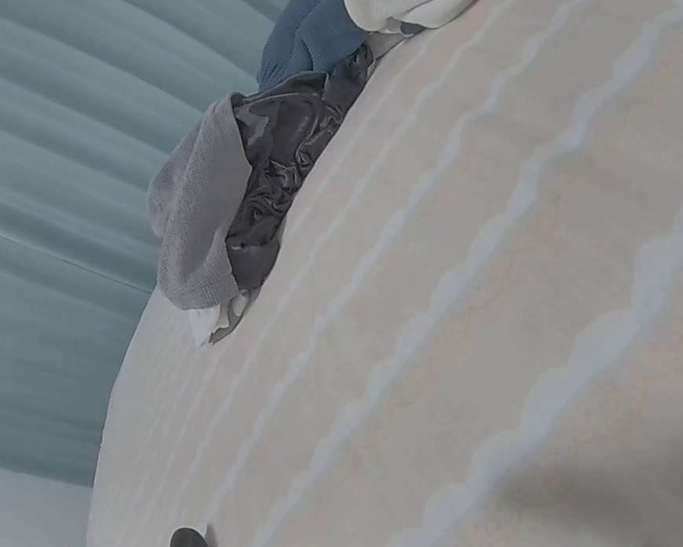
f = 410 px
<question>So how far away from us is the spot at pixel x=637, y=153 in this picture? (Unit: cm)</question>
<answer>12.7 centimetres</answer>
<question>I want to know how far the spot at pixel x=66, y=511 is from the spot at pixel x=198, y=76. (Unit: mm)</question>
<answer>2549 millimetres</answer>
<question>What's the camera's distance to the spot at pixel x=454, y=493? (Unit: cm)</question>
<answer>13.0 centimetres</answer>
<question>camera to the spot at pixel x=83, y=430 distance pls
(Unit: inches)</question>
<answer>83.3 inches</answer>
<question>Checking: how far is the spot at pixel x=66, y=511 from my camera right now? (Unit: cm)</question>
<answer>212.9 centimetres</answer>
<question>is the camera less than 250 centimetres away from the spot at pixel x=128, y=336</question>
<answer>yes</answer>
